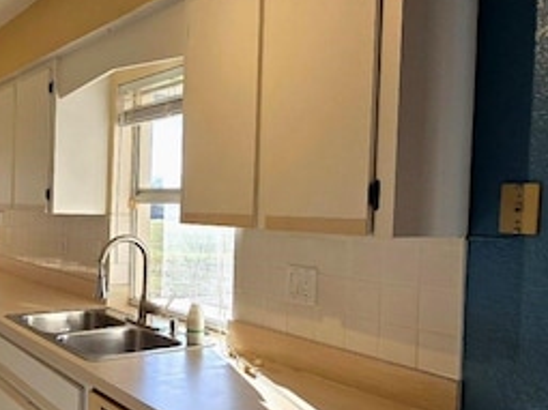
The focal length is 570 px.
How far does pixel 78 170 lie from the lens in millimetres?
2692

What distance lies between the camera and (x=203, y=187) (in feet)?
5.73

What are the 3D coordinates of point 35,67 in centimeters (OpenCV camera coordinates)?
(-129, -75, 288)

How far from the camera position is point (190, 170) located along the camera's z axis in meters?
1.78

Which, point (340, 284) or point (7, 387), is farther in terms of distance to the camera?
point (7, 387)

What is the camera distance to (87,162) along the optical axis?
2.73 metres

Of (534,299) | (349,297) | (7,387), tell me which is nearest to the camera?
(534,299)

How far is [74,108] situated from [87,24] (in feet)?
1.51

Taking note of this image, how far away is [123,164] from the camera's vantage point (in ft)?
9.13

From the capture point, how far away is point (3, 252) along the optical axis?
3.77 m

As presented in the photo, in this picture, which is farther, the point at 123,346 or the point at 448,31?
the point at 123,346

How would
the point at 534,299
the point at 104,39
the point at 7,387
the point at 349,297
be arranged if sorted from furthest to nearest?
the point at 104,39 > the point at 7,387 > the point at 349,297 > the point at 534,299

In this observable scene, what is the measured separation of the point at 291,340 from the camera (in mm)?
1832

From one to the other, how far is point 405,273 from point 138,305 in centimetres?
123

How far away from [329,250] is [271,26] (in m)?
0.66

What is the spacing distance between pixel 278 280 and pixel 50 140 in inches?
57.6

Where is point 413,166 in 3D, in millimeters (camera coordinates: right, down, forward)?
(287, -85, 1405)

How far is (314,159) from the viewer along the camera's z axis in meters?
1.48

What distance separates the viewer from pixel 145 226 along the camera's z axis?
108 inches

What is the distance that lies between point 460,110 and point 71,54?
1.87 metres

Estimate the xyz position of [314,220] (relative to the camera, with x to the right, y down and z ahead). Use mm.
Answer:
(82, 38, 1474)

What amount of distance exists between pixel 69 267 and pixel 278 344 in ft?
5.29
